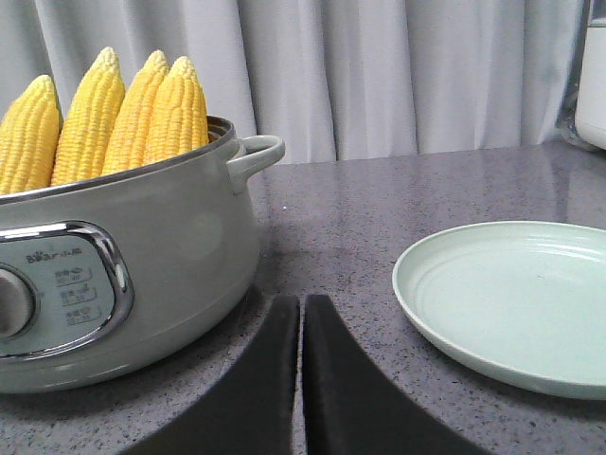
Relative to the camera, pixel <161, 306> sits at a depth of 0.277 m.
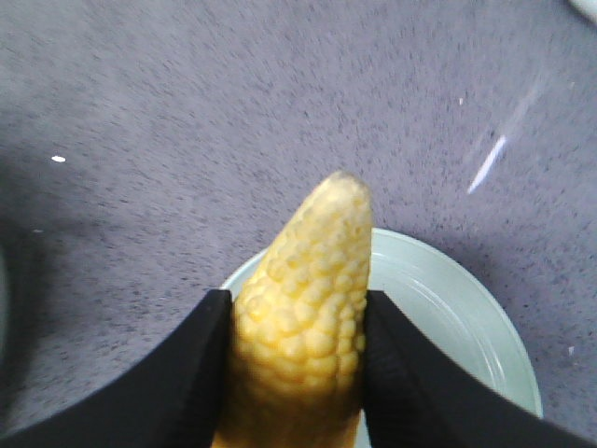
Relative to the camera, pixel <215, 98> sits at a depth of 0.372 m.
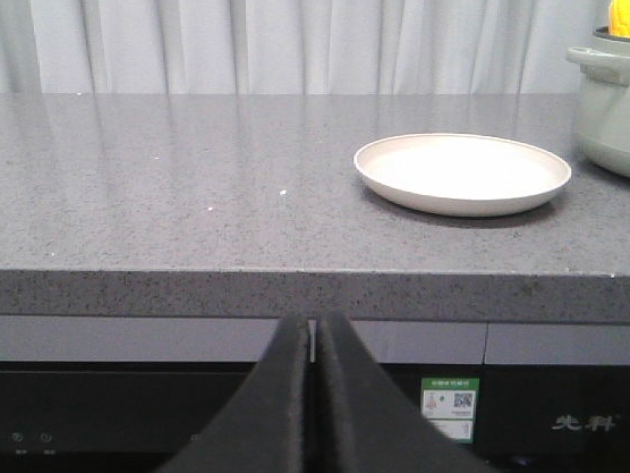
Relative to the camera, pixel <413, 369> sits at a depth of 0.447 m.
